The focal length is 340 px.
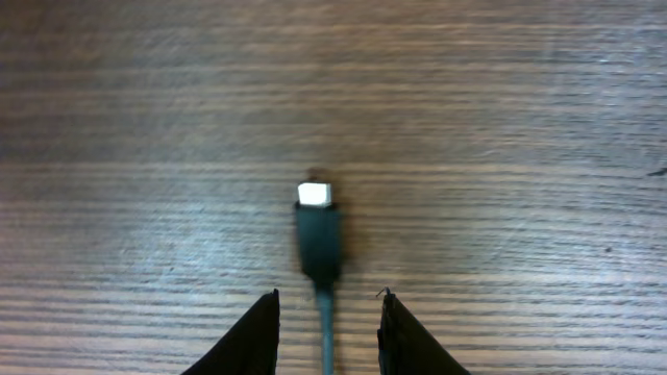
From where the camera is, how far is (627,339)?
4.12 inches

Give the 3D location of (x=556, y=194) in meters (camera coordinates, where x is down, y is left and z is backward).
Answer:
(0.002, -0.060, -0.089)

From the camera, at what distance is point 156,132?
0.300 ft

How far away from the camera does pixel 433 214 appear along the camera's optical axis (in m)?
0.09

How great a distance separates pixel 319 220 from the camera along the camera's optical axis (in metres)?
0.09

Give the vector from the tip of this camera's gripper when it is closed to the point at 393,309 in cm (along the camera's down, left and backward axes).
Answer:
(-0.5, -1.6, 1.3)

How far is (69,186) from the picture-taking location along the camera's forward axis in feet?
0.33

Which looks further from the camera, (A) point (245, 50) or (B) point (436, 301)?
(B) point (436, 301)

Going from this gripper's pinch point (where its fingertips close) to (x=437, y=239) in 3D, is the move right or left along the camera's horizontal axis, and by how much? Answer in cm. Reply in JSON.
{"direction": "right", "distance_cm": 3.1}

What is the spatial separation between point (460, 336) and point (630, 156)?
2.77 inches

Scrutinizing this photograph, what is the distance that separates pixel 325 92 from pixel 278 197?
0.03 m

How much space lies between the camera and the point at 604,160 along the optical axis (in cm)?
8.4

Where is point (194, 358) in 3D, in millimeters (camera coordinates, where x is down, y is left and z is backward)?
(64, 50, -124)

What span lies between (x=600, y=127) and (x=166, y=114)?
0.11 m

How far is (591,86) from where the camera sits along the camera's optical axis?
0.08m

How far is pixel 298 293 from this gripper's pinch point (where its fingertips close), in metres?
0.02

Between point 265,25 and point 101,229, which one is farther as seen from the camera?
point 101,229

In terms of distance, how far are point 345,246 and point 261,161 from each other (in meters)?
0.04

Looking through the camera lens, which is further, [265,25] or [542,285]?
[542,285]

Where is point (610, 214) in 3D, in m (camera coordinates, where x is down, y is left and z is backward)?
(0.007, -0.075, -0.090)

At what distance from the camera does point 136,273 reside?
4.37 inches

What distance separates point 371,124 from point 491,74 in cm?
3.0

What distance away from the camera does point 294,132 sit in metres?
0.09

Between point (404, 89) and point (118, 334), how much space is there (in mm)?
130

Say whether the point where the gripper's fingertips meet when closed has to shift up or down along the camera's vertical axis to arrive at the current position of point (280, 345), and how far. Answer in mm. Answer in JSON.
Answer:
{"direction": "down", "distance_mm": 21}
